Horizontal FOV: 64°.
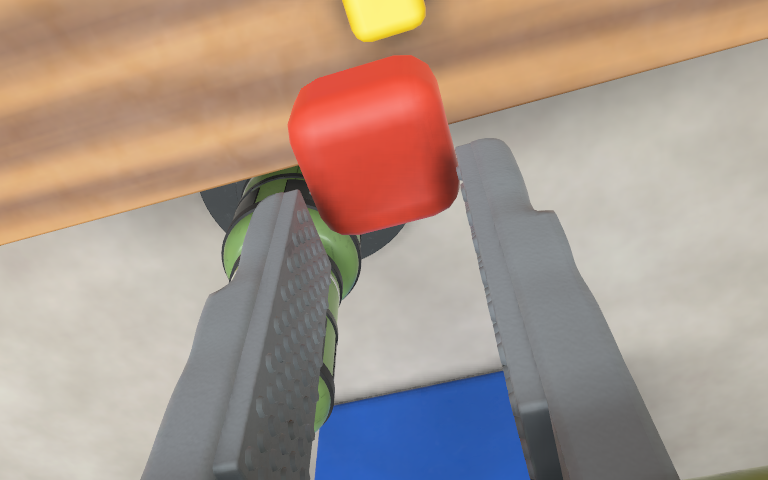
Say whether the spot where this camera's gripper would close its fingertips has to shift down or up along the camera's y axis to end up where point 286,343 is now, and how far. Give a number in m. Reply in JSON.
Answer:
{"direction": "down", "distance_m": 0.031}

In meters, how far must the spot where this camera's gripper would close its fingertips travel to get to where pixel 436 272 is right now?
1.18

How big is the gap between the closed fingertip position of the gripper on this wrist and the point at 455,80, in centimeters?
19.5

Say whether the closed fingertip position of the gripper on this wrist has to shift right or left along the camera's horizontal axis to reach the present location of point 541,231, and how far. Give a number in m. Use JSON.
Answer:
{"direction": "right", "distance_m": 0.023}

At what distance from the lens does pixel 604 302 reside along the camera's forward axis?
1.37 metres

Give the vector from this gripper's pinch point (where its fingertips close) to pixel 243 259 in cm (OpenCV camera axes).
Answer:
(-2.7, 1.7, -3.1)

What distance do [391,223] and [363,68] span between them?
3.5 centimetres

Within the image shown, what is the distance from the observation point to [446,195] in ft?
0.44

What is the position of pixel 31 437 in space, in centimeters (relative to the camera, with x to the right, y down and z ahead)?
(-93.3, 52.3, 161.3)

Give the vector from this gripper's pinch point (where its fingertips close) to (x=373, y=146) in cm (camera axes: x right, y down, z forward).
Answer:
(-0.3, -0.5, -2.1)

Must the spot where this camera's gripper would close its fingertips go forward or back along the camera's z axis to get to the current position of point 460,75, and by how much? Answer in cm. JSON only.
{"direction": "forward", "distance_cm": 17.6}

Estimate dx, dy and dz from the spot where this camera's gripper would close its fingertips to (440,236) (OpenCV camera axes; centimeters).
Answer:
(11.6, 0.7, 112.1)

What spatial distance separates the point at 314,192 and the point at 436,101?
0.108 feet

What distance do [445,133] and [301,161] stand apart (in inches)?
1.22

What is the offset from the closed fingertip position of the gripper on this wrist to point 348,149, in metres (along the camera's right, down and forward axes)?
(-0.008, -0.005, -0.020)

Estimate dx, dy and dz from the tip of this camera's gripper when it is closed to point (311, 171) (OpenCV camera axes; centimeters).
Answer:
(-1.6, -0.1, -1.6)

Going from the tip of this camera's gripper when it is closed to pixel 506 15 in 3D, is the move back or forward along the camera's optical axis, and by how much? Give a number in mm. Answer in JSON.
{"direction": "forward", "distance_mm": 159}

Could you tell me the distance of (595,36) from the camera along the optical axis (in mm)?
311

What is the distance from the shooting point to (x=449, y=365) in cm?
147.6

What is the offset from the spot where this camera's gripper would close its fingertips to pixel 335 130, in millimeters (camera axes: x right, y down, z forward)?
(-11, -8, -22)
